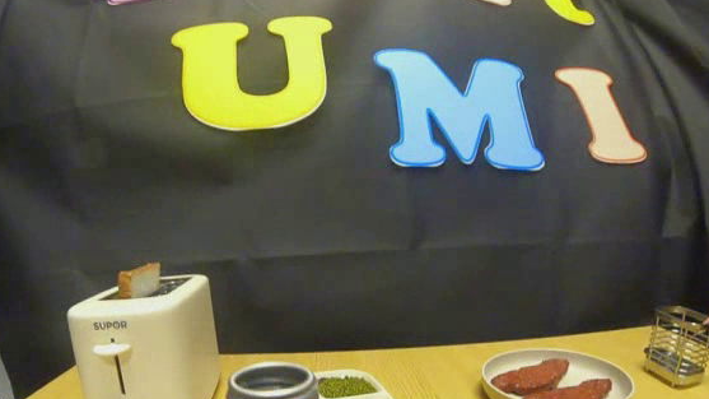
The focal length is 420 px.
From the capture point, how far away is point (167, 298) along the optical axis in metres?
0.332

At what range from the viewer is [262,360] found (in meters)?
0.596

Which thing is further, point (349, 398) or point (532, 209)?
point (532, 209)

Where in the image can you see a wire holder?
[679,346]

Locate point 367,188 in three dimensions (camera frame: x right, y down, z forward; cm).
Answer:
(2.3, -2.4, 74.5)

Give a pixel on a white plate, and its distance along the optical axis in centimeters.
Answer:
(558,386), 41.7 centimeters

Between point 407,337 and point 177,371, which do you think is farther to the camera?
point 407,337

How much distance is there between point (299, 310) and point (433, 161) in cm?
39.8

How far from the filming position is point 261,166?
0.722 metres

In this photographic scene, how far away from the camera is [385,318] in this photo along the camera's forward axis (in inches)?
27.85

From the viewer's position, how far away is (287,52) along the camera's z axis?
0.777 metres

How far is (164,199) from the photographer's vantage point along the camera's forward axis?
686mm

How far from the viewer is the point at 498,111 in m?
0.829

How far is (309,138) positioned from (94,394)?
0.585 meters

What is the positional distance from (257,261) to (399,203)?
275 millimetres

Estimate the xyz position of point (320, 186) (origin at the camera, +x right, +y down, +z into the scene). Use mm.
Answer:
(-58, -26, 731)

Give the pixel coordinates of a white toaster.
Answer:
[144, 357]

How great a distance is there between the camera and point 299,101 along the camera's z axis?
759 millimetres

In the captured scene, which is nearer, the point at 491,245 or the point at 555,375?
the point at 555,375

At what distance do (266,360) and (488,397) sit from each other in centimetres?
35.6
